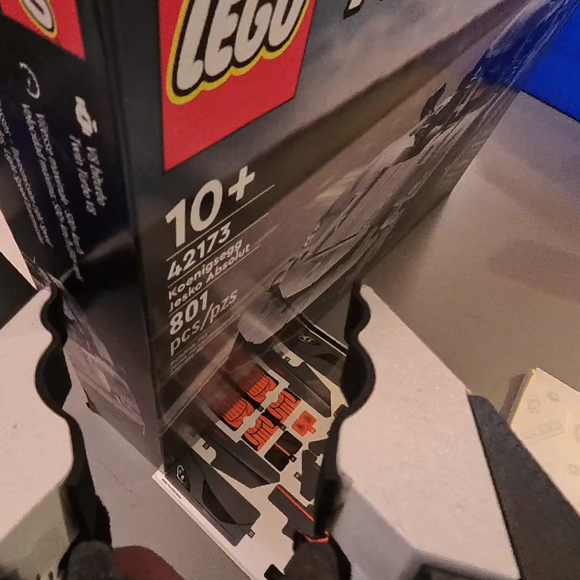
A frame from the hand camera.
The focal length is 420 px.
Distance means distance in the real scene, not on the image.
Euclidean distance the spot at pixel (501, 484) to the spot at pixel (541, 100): 635 millimetres
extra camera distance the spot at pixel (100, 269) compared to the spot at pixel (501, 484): 25 millimetres
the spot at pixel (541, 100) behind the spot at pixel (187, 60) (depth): 535 millimetres
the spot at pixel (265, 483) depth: 247 millimetres
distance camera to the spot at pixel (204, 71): 70 millimetres
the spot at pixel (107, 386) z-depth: 171 millimetres
